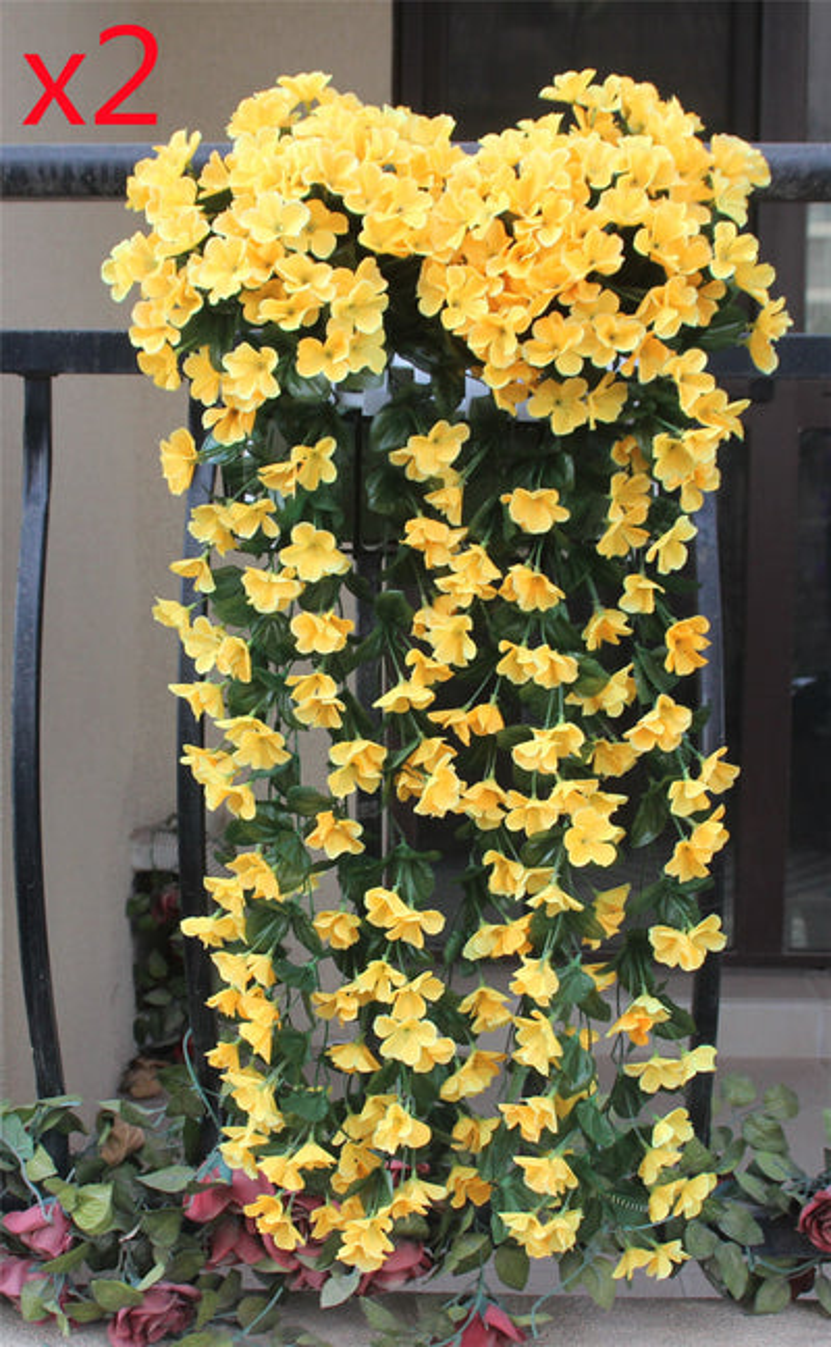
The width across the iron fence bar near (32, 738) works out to 0.02 metres.
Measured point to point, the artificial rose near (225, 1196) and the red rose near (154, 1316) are 0.09 metres apart.
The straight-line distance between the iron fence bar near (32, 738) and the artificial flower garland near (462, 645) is 0.35 metres.
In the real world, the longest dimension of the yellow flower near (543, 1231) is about 0.04 metres.
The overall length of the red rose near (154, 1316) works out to 0.07 metres.
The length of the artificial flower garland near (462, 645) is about 0.72 metres.
